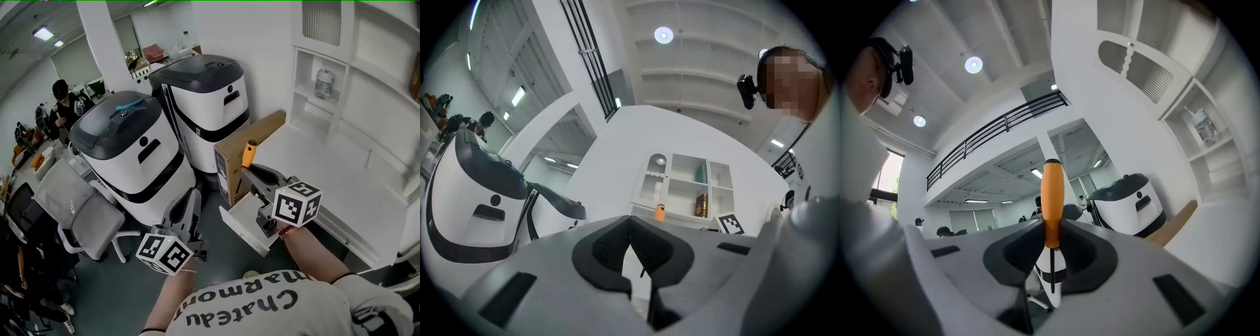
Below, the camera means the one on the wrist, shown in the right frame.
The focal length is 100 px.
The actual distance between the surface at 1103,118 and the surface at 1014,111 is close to 2.3 meters.
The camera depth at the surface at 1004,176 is 2.9 meters.
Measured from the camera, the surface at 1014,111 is 2.4 meters away.
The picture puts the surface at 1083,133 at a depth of 2.7 meters.
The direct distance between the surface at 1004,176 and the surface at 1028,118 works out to 1.8 meters.
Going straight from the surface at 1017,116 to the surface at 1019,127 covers 0.7 meters.
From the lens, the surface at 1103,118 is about 1.2 meters away.
